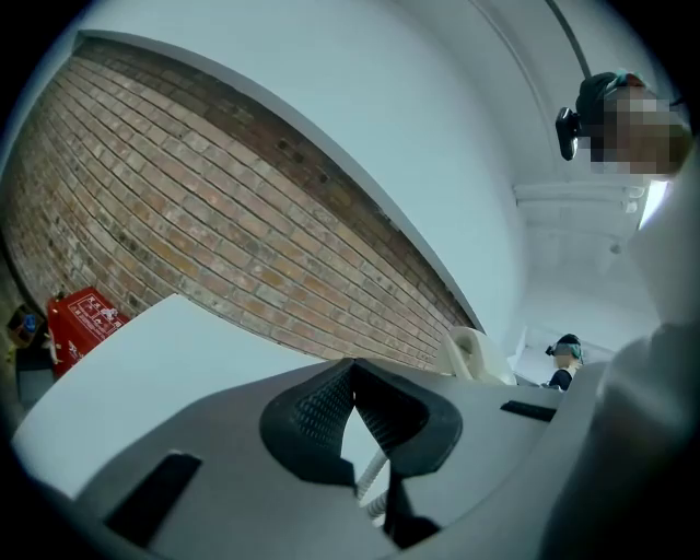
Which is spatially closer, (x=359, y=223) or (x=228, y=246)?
(x=228, y=246)

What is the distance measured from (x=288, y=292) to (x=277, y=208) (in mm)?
296

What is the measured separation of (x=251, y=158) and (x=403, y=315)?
95.8cm

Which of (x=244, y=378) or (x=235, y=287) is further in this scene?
(x=235, y=287)

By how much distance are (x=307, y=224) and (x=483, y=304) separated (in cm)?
132.3

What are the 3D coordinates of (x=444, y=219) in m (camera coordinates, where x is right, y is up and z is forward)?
(0.421, 0.268, 0.662)

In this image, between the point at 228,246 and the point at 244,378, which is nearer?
the point at 244,378

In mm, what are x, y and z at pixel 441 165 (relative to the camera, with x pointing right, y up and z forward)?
(407, 511, 605)

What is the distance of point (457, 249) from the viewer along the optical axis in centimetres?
74.8

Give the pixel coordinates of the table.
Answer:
(164,351)

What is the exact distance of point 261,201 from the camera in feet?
1.56

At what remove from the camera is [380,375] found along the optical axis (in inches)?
3.22

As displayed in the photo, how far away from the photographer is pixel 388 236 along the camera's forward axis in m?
0.72

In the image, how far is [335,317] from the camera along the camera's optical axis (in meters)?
0.68

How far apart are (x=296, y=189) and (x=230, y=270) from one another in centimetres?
35.4

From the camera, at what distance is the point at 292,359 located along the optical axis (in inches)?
21.84

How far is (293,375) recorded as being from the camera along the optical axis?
0.08 meters

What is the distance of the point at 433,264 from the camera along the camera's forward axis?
771 millimetres
